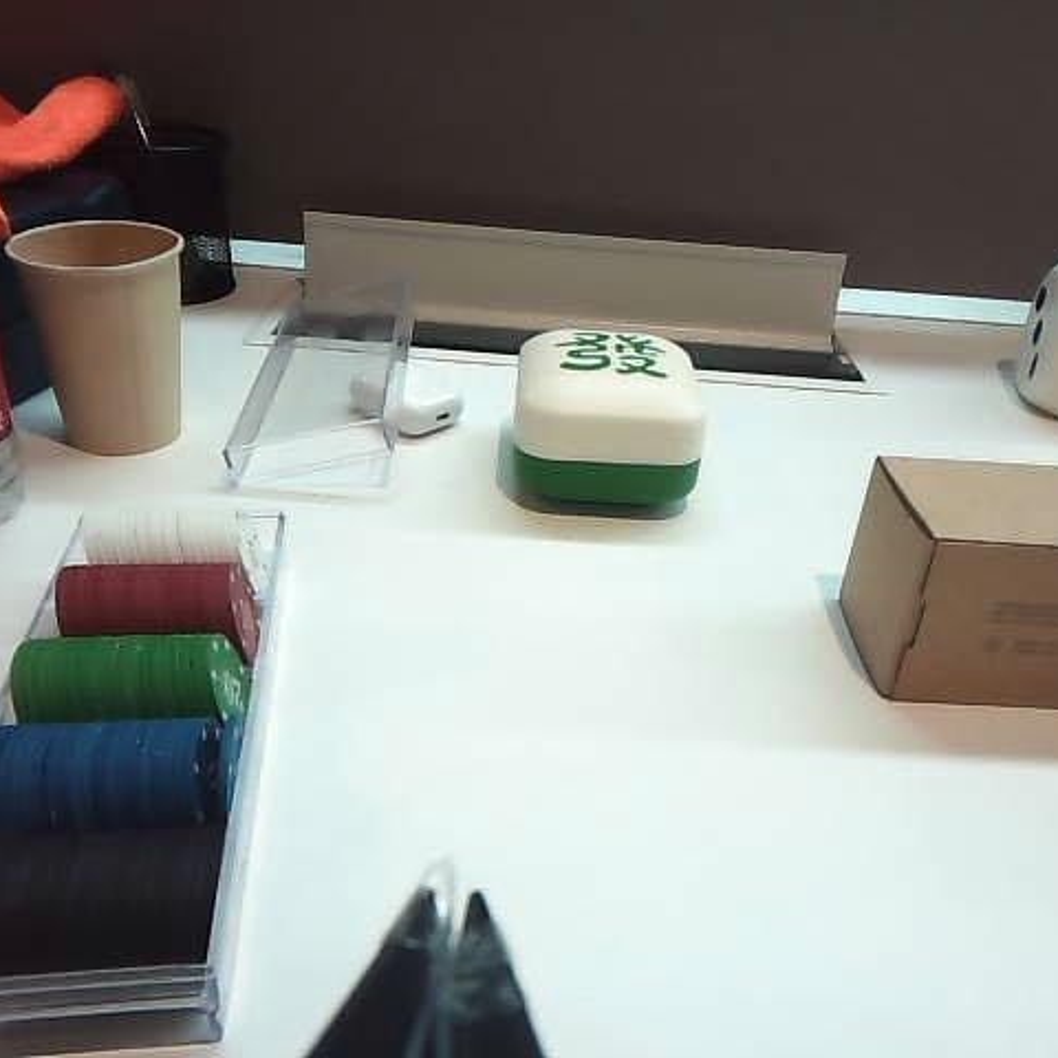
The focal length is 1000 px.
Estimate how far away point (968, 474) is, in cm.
37.2
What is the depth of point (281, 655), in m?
0.358
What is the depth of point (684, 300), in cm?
69.1
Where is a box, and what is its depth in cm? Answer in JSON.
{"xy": [1001, 583], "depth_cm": 33.6}
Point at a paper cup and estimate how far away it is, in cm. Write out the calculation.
Location: (100, 281)
Endpoints: (94, 221), (94, 452)
Span in the image = 452 − 221 = 231 px
True span ≈ 10.8 cm
Depth = focal length × true span / span in the image = 1000 × 10.8 / 231 = 46.8 cm
